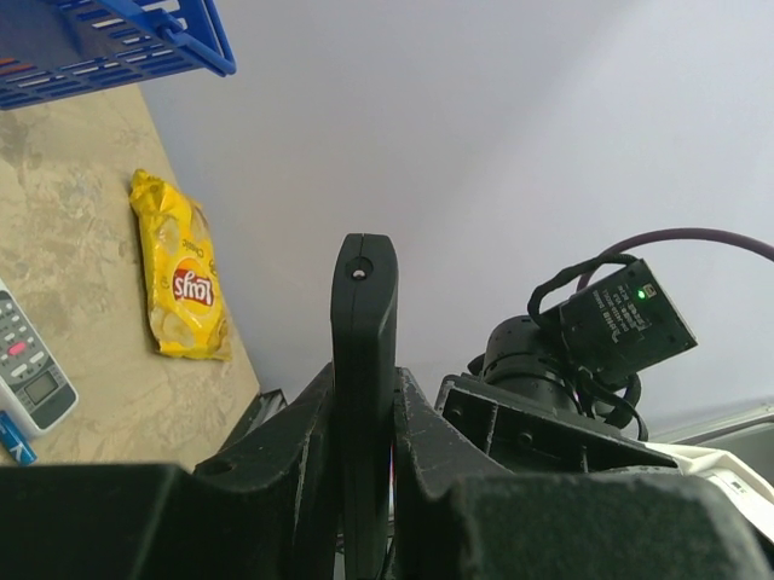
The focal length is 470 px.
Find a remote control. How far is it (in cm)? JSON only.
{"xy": [365, 351], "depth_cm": 9.0}
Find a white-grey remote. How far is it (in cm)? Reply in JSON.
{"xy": [30, 363], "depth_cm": 34.8}
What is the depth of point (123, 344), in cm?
48.0
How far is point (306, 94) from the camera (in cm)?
72.0
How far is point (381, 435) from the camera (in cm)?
10.4
